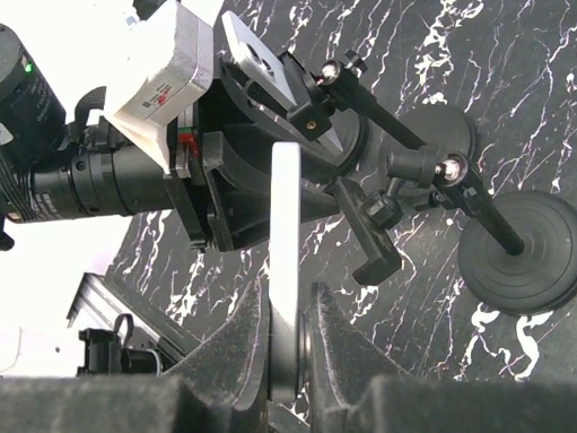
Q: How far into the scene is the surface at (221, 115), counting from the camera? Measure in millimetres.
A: 292 millimeters
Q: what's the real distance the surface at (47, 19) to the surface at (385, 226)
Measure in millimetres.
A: 733 millimeters
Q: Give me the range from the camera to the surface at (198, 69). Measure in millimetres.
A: 213 millimeters
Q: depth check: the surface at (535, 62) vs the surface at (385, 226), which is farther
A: the surface at (535, 62)
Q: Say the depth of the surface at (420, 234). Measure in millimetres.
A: 506 millimeters
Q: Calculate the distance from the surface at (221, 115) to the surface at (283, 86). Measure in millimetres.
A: 114 millimeters
